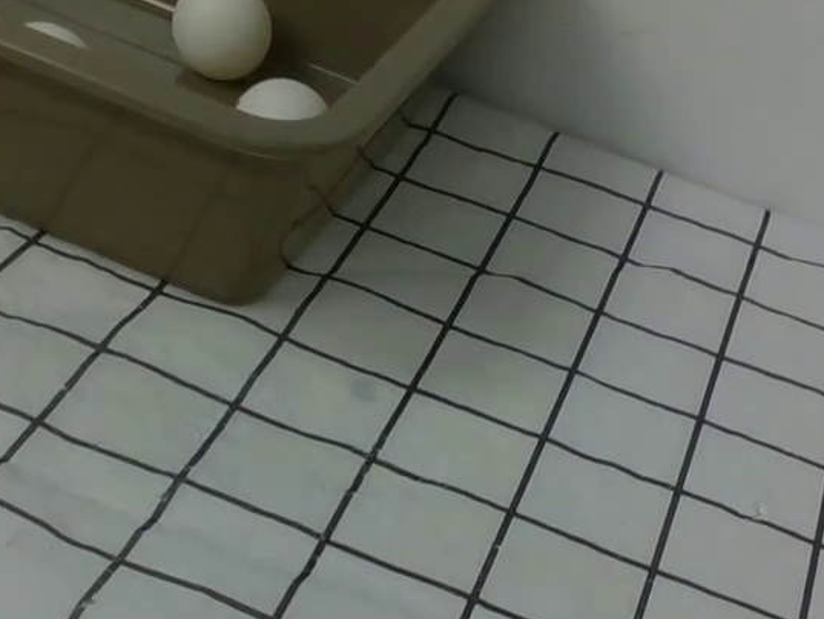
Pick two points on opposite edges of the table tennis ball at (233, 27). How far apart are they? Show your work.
Actual span ≈ 4.0 cm
Edge pixels: (172, 27), (270, 27)
Apparent span = 270 - 172 = 98 px
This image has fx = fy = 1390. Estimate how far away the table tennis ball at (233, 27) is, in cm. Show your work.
Depth = focal length * actual span / apparent span = 1390 * 4.0 / 98 = 56.7 cm
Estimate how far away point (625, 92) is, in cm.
58.7
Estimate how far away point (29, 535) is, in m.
0.39
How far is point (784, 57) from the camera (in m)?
0.55
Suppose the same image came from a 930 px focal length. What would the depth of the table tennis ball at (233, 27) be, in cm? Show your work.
Depth = focal length * actual span / apparent span = 930 * 4.0 / 98 = 38.0 cm
